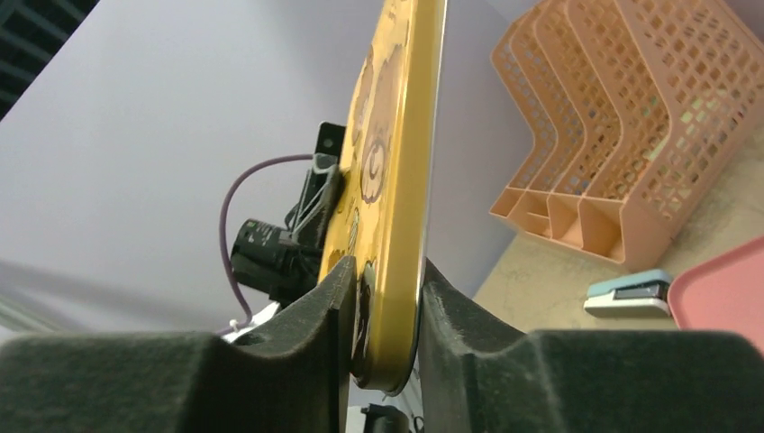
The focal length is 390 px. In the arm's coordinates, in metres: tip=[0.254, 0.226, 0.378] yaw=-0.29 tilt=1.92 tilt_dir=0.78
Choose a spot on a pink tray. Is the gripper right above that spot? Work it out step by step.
Pink tray: pixel (717, 290)
Going straight down, the gripper lands at: (385, 263)
Error right in the image ≈ 0.107 m
Error up in the image ≈ 0.230 m (measured in the arm's xy plane; from this camera angle, the point appears below the landing spot)
Image right, in the arm's axes = (cos(yaw), sin(yaw)) = (cos(-0.29), sin(-0.29)) = (0.958, -0.286)
Image up, in the arm's axes = (-sin(yaw), cos(yaw)) = (0.286, 0.958)
Move = error right * image right + error up * image up = 0.107 * (0.958, -0.286) + 0.230 * (0.286, 0.958) = (0.168, 0.190) m
Target = tip + move = (0.254, 0.226) + (0.168, 0.190) = (0.422, 0.416) m
Length of the move = sqrt(0.168^2 + 0.190^2) = 0.254 m
Lined up (within 0.02 m)? 0.254 >= 0.02, so no
